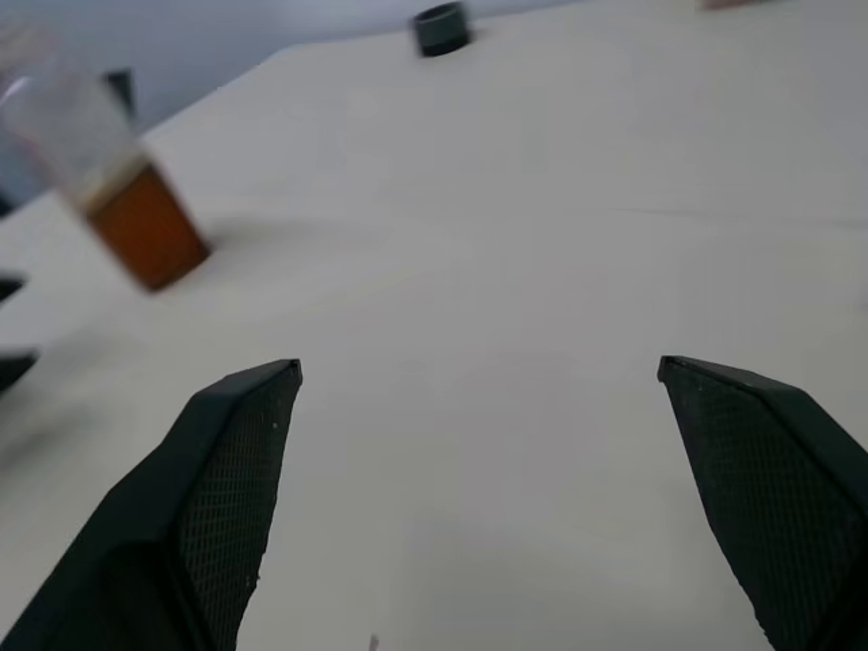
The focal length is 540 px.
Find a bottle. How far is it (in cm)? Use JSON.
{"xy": [58, 109], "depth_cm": 28.4}
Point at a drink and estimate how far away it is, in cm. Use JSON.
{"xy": [137, 216], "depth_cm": 32.9}
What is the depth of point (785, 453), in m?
0.067
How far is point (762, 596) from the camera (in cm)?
7.2
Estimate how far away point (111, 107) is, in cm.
30.5
